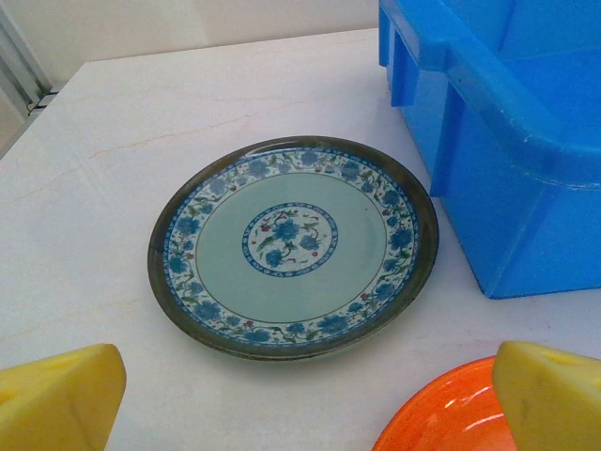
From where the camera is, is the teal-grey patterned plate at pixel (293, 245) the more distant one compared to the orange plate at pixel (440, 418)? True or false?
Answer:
true
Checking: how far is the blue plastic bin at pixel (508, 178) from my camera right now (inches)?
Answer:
about 5.2 in
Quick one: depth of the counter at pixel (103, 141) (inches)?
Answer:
about 11.9 in
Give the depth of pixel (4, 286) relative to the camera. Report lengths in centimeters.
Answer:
about 21.0 cm
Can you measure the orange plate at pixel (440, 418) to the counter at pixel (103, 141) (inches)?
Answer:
about 12.1 in
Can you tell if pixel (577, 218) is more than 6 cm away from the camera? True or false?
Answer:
true
